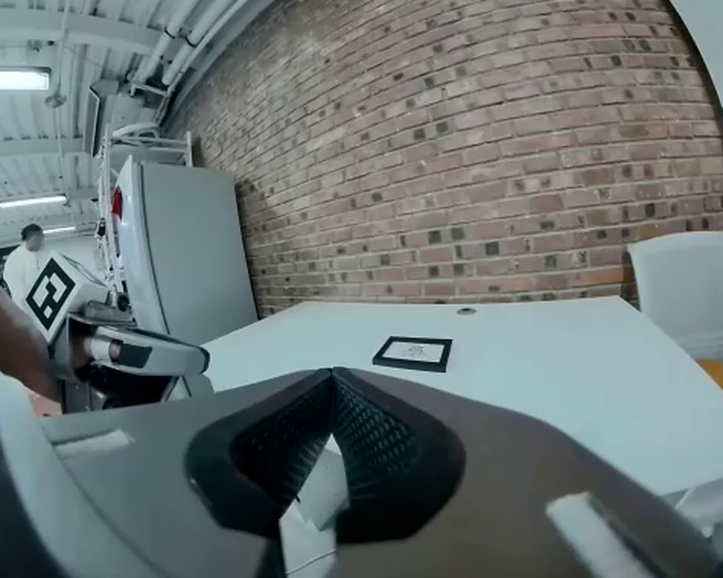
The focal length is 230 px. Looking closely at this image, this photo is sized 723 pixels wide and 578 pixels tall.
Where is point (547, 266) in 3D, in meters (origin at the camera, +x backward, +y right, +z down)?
(-0.609, 0.568, -0.052)

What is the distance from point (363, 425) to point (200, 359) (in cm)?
17.4

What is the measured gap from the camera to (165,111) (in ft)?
4.201

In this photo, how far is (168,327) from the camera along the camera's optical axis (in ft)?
2.581

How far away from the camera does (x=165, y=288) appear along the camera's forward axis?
2.537ft

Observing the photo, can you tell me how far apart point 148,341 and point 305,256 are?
0.917m

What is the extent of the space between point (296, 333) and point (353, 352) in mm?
245

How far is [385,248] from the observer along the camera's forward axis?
2.762 ft

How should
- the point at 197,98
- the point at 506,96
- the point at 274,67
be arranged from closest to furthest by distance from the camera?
the point at 506,96 < the point at 274,67 < the point at 197,98

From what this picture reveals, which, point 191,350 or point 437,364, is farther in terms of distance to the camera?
point 437,364

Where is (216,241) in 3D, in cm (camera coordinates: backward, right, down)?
(-99.7, -72.2, -22.8)

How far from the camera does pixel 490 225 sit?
656 millimetres

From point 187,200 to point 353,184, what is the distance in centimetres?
78.2

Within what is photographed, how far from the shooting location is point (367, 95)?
0.685 meters

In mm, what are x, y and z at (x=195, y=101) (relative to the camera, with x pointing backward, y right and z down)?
(-1185, -1310, -1482)

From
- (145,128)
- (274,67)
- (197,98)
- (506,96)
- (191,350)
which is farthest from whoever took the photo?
(197,98)

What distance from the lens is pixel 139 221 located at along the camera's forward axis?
65.2 cm

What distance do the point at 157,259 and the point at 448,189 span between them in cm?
115.2

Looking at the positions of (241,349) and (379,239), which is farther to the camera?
(379,239)

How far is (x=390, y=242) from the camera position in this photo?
0.827m

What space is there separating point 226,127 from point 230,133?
0.273 ft

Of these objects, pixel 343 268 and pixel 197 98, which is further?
pixel 197 98

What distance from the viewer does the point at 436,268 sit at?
0.776 m
